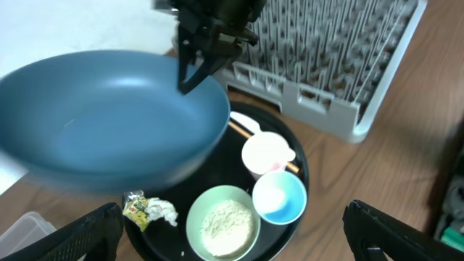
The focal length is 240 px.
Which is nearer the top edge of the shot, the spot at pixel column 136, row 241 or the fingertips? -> the fingertips
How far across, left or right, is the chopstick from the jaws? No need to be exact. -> 2 centimeters right
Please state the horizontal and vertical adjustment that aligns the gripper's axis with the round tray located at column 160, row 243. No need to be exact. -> 13 centimeters left, then 29 centimeters down
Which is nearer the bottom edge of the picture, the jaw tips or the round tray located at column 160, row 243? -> the round tray located at column 160, row 243
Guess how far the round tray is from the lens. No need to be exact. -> 41 centimeters
